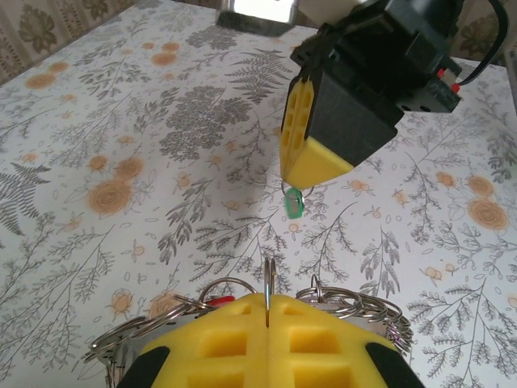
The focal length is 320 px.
The green key at (293, 203) right of the gripper? True or false? -> True.
In the approach direction, what's the distance between the fingertips and the green key at (293, 203)? Use a full sentence. -> In the gripper's forward direction, the gap from the tips to the green key at (293, 203) measures 127 mm.
